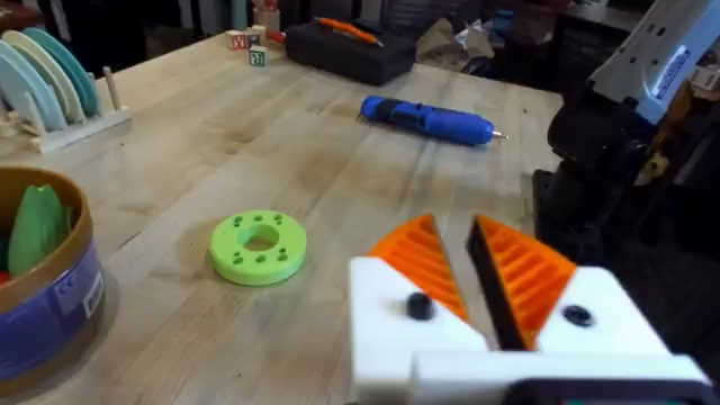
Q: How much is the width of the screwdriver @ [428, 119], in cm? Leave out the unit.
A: 4.5
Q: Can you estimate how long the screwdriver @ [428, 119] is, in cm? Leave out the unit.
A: 23.4
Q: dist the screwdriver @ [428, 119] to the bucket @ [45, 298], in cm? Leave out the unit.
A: 51.4
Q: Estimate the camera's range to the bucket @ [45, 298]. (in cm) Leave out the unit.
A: 23.3
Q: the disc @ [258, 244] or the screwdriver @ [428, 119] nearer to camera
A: disc
